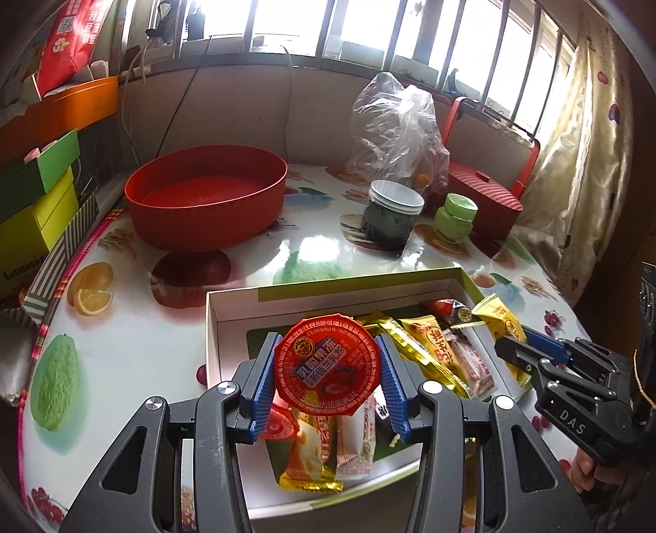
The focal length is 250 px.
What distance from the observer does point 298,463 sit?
11.2 centimetres

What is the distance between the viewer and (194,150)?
12.71 inches

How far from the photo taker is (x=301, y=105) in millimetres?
399

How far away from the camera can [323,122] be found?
16.91 inches

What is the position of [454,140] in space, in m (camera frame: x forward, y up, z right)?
(0.490, 0.327, 0.310)

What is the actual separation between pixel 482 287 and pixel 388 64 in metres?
0.467

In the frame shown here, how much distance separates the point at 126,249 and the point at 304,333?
25.7cm

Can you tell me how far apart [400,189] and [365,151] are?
0.119m

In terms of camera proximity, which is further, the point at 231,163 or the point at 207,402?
the point at 231,163

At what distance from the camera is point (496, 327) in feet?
0.542

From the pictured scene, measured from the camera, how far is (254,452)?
0.124 metres

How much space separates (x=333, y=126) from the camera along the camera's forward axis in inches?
17.26

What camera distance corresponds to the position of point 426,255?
0.311 meters

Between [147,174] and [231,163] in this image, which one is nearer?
[147,174]

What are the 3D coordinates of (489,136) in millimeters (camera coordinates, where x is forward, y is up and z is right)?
(492, 371, 434)

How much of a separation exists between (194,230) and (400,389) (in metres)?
0.224

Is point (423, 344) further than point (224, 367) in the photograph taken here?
Yes

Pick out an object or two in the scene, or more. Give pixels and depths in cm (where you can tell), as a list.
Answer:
- green-edged snack box (328,287): 19.9 cm
- plastic bag (398,127): 32.2 cm
- red bowl (205,201)
- small green jar (455,217): 32.3 cm
- red-lidded jelly cup (327,371): 10.0 cm
